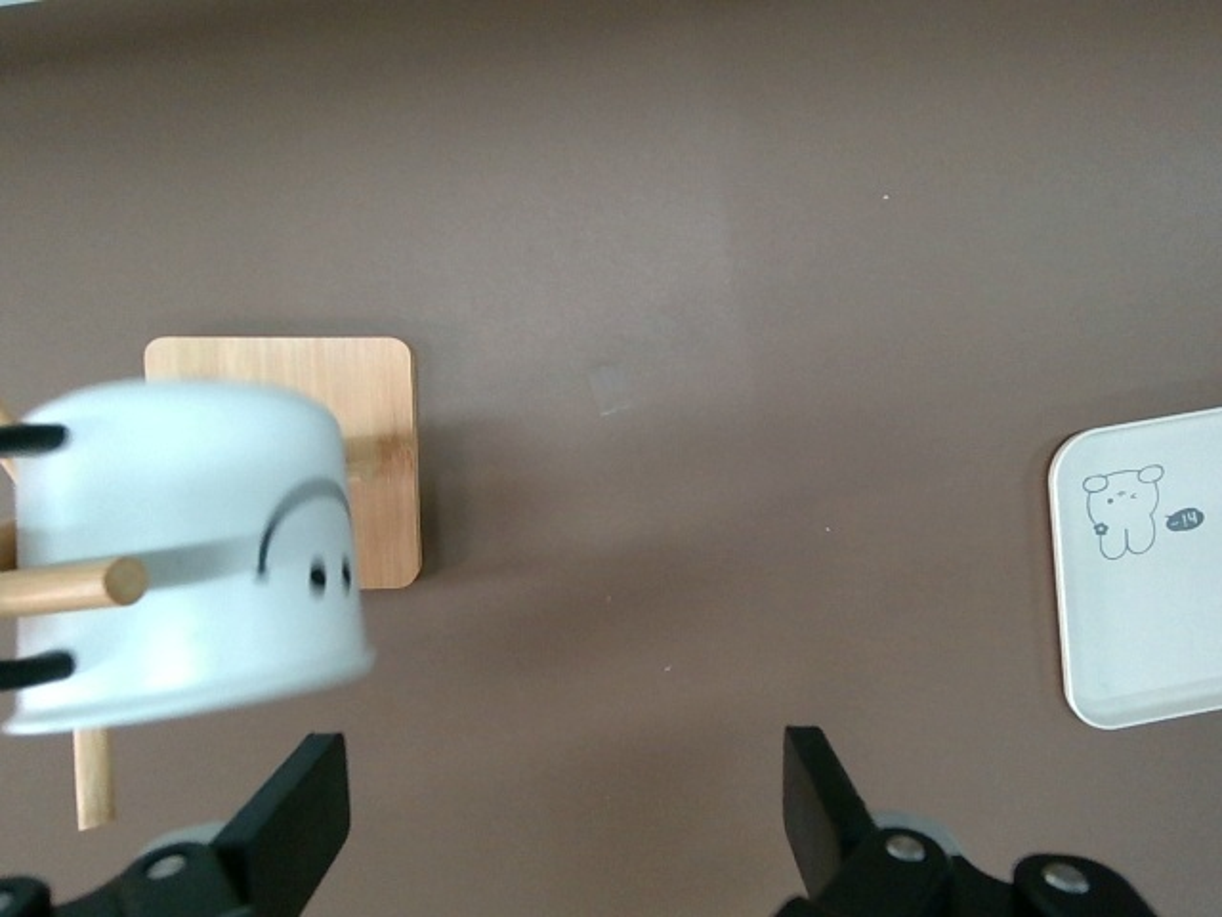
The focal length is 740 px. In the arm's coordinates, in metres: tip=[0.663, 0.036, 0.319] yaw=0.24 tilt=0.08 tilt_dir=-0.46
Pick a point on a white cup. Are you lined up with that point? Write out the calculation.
White cup: pixel (214, 482)
Where the gripper would land: (571, 493)
Offset right in the image ≈ -0.090 m
Offset up in the image ≈ 0.056 m
Image right, in the arm's axes = (cos(yaw), sin(yaw)) = (cos(0.24), sin(0.24)) = (0.971, 0.238)
Image up, in the arm's axes = (-sin(yaw), cos(yaw)) = (-0.238, 0.971)
Move = offset right × image right + offset up × image up = -0.090 × (0.971, 0.238) + 0.056 × (-0.238, 0.971) = (-0.101, 0.033) m
New position = tip + move = (0.663, 0.036) + (-0.101, 0.033) = (0.562, 0.069) m
Distance to move = √((-0.101)² + 0.033²) = 0.106 m
Lined up (within 0.02 m)? 0.106 ≥ 0.02, so no
